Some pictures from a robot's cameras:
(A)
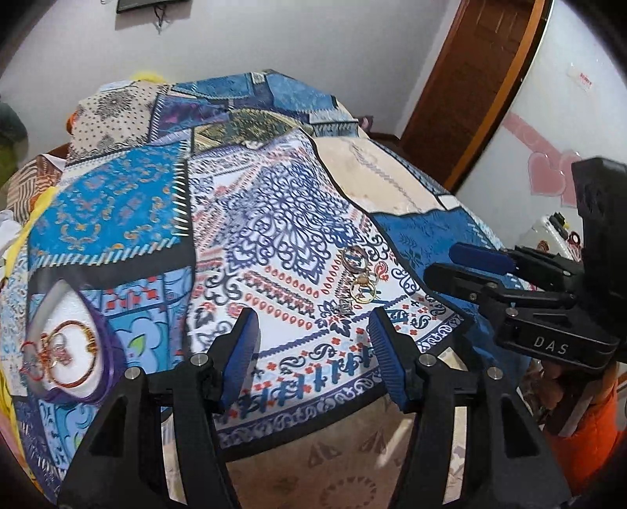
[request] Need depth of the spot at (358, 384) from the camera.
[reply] The spot at (358, 384) sits about 113 millimeters away.
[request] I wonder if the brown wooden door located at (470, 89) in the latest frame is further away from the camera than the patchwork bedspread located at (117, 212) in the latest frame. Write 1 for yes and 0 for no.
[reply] 1
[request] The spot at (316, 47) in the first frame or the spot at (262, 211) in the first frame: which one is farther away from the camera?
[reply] That would be the spot at (316, 47) in the first frame.
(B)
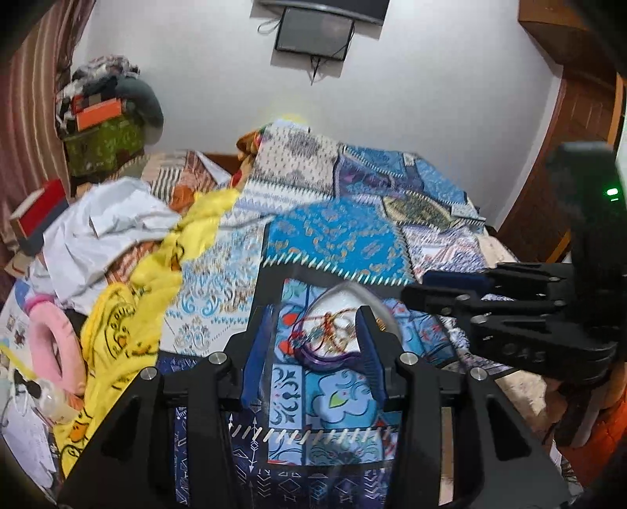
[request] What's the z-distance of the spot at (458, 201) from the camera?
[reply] Maybe 745 millimeters.
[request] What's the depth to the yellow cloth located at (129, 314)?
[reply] Around 341 millimeters.
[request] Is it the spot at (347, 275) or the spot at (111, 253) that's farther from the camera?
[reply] The spot at (111, 253) is the farther one.
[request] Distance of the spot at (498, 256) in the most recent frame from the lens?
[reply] Depth: 426 millimeters.
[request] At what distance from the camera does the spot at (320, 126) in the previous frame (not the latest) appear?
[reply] Depth: 542 millimeters.
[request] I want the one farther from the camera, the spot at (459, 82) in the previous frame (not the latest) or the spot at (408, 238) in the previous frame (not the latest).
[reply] The spot at (459, 82) in the previous frame (not the latest) is the farther one.
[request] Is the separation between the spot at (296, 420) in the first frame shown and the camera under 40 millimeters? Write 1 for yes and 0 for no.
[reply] 0
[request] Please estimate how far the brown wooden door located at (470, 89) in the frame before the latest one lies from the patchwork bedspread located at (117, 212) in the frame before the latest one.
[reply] Best guess: 2029 millimeters.
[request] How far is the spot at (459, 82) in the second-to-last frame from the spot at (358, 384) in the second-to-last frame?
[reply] It comes to 2076 millimeters.
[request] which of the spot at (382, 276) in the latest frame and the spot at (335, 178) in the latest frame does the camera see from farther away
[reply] The more distant is the spot at (335, 178) in the latest frame.
